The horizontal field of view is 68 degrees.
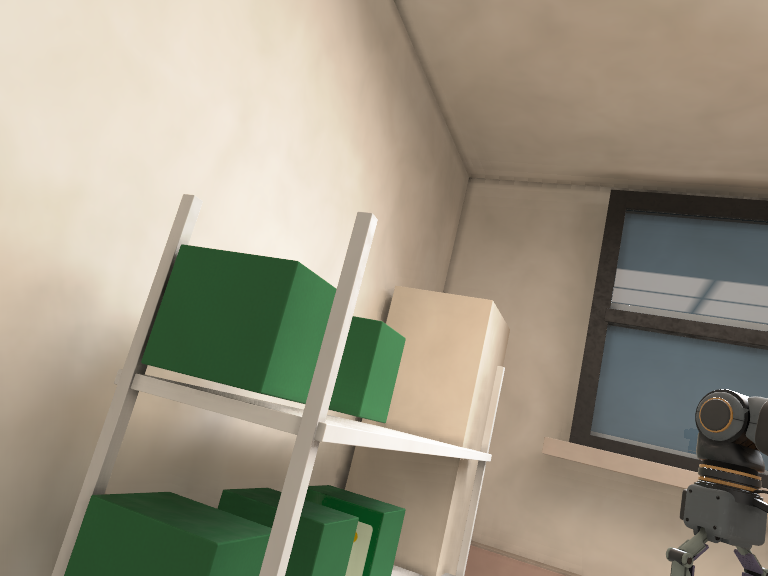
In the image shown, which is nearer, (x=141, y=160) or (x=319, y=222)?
(x=141, y=160)

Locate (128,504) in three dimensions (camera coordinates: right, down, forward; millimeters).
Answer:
(-450, 381, 1010)

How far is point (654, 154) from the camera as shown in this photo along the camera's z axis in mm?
2891

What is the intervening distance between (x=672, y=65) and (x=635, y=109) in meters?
0.330

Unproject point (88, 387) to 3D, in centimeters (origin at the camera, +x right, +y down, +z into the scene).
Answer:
(-62.2, 20.9, 120.8)

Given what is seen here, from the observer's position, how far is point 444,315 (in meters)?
2.484

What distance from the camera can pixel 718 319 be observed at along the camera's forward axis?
110.98 inches

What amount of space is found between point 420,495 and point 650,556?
129.0 centimetres

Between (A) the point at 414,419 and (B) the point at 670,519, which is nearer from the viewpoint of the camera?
(A) the point at 414,419

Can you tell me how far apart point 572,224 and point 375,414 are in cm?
228.5

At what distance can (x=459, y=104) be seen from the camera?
9.458ft

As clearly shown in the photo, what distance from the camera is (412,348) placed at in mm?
2488

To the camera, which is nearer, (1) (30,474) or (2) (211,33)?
(1) (30,474)

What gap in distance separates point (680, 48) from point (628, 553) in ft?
7.441

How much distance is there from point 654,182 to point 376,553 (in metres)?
2.532

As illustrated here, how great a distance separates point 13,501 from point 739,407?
1220 millimetres

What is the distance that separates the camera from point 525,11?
217.3 centimetres

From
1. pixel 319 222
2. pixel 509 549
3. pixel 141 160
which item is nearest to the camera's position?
pixel 141 160

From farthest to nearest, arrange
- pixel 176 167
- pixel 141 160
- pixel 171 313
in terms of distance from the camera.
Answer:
pixel 176 167, pixel 141 160, pixel 171 313

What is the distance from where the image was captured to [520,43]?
7.704ft

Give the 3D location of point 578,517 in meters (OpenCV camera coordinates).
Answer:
(0.978, 1.154, 2.887)

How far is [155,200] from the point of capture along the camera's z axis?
1.304m

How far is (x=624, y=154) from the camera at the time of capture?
116.44 inches
